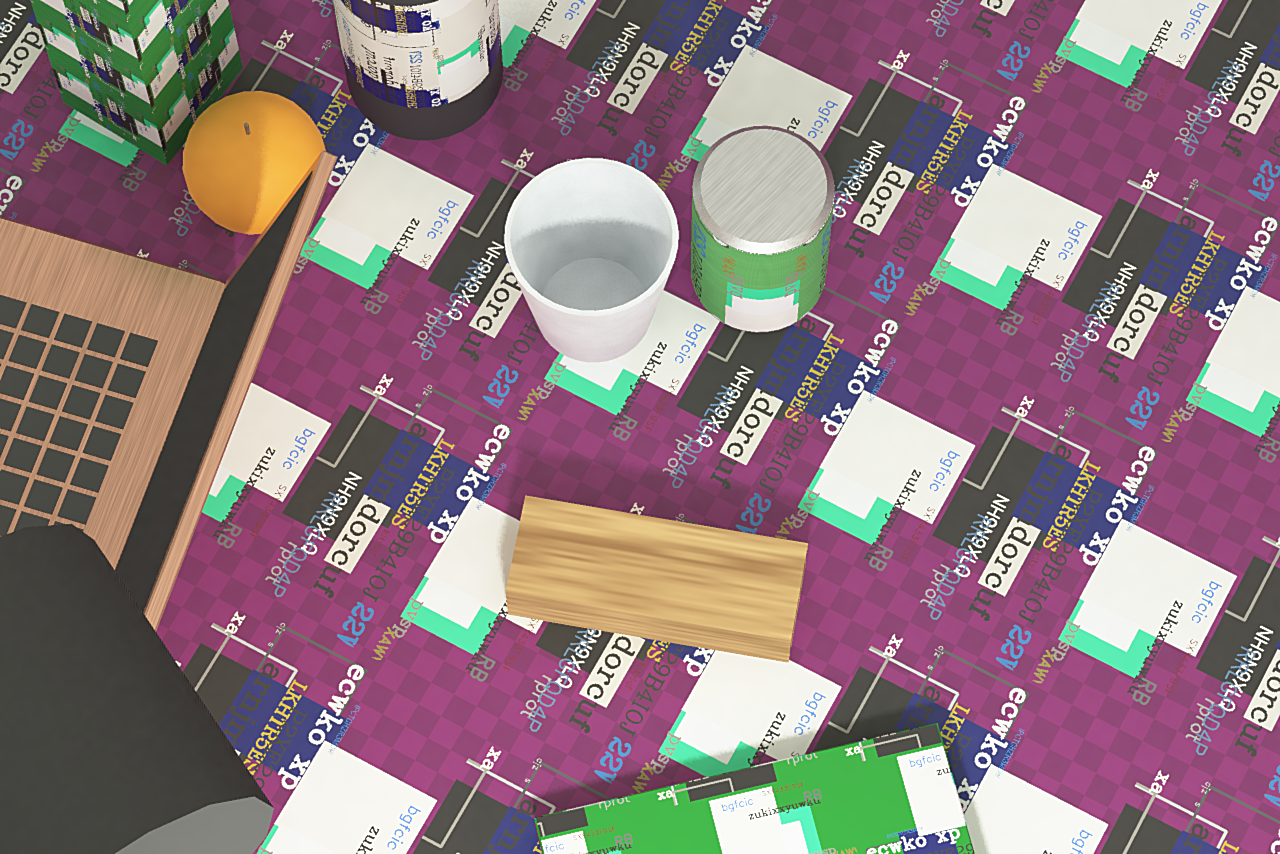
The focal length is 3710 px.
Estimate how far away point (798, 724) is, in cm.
193.3
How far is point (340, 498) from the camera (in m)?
1.981
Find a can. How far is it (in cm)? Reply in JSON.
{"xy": [761, 228], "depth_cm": 191.9}
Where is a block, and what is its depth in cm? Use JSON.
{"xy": [656, 578], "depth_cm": 192.5}
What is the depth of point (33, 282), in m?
2.016
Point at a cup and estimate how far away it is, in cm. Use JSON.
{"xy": [592, 255], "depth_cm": 202.7}
